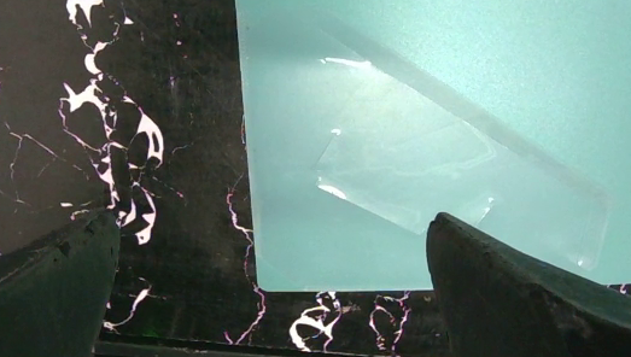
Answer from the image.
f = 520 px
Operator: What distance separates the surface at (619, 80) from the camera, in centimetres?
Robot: Approximately 25.3 centimetres.
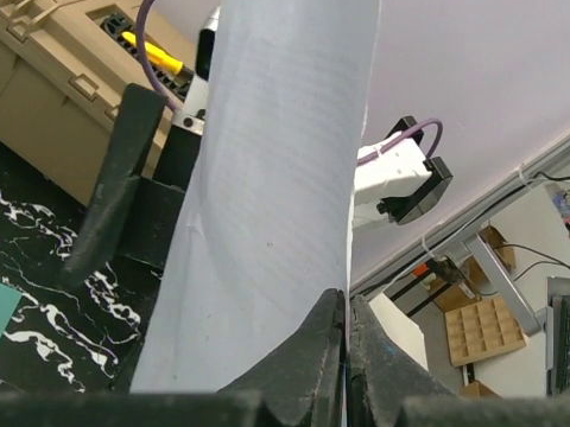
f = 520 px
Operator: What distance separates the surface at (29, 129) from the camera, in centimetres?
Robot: Approximately 69.3 centimetres.
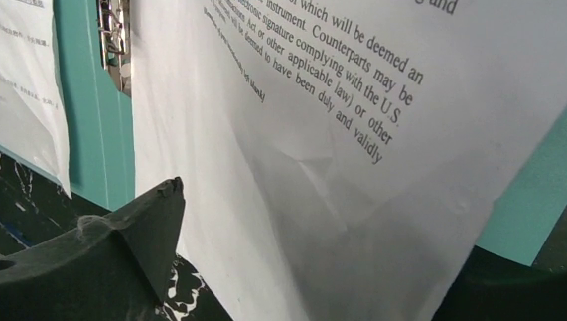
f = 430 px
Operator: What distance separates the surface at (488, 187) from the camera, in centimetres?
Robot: Approximately 16.8 centimetres.
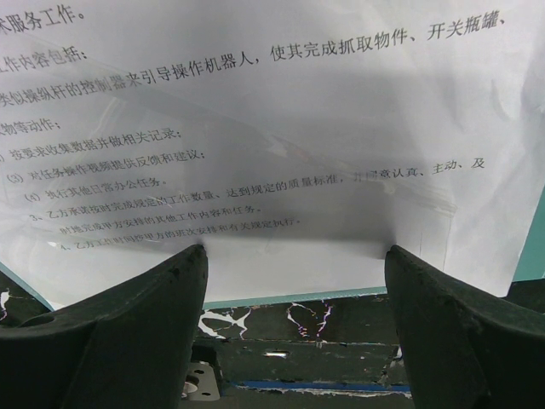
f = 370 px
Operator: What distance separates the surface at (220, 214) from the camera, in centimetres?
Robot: Approximately 13.5 centimetres.
